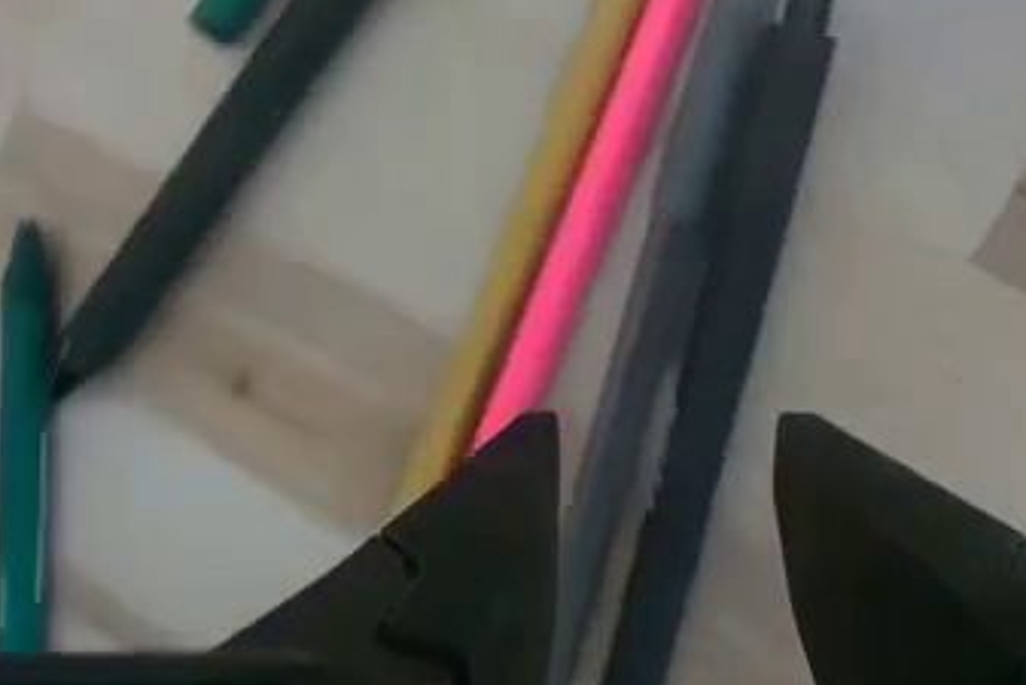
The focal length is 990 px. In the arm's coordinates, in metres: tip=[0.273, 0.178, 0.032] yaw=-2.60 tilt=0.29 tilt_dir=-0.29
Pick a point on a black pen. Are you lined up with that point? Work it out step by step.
Black pen: pixel (720, 351)
Where the gripper would land: (703, 367)
Gap right in the image: about 0.003 m
Gap up in the image: about 0.003 m
Image right, in the arm's axes = (cos(yaw), sin(yaw)) = (cos(-2.60), sin(-2.60)) = (-0.857, -0.516)
Image up, in the arm's axes = (-sin(yaw), cos(yaw)) = (0.516, -0.857)
Move = gap right * image right + gap up * image up = 0.003 * (-0.857, -0.516) + 0.003 * (0.516, -0.857) = (-0.001, -0.004) m
Target = tip + move = (0.273, 0.178) + (-0.001, -0.004) = (0.272, 0.174) m
Distance to move = sqrt((-0.001)^2 + (-0.004)^2) = 0.004 m
Lined up (within 0.02 m)? 0.004 < 0.02, so yes
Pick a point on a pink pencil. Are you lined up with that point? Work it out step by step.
Pink pencil: pixel (589, 214)
Where the gripper would land: (703, 367)
Gap right in the image: about -0.017 m
Gap up in the image: about 0.023 m
Image right, in the arm's axes = (cos(yaw), sin(yaw)) = (cos(-2.60), sin(-2.60)) = (-0.857, -0.516)
Image up, in the arm's axes = (-sin(yaw), cos(yaw)) = (0.516, -0.857)
Move = gap right * image right + gap up * image up = -0.017 * (-0.857, -0.516) + 0.023 * (0.516, -0.857) = (0.026, -0.011) m
Target = tip + move = (0.273, 0.178) + (0.026, -0.011) = (0.299, 0.167) m
Distance to move = sqrt(0.026^2 + (-0.011)^2) = 0.028 m
Lined up (within 0.02 m)? 0.028 >= 0.02, so no
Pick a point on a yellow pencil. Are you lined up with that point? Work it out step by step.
Yellow pencil: pixel (567, 123)
Where the gripper would land: (703, 367)
Gap right in the image: about -0.022 m
Gap up in the image: about 0.037 m
Image right, in the arm's axes = (cos(yaw), sin(yaw)) = (cos(-2.60), sin(-2.60)) = (-0.857, -0.516)
Image up, in the arm's axes = (-sin(yaw), cos(yaw)) = (0.516, -0.857)
Move = gap right * image right + gap up * image up = -0.022 * (-0.857, -0.516) + 0.037 * (0.516, -0.857) = (0.038, -0.020) m
Target = tip + move = (0.273, 0.178) + (0.038, -0.020) = (0.311, 0.158) m
Distance to move = sqrt(0.038^2 + (-0.020)^2) = 0.043 m
Lined up (within 0.02 m)? 0.043 >= 0.02, so no
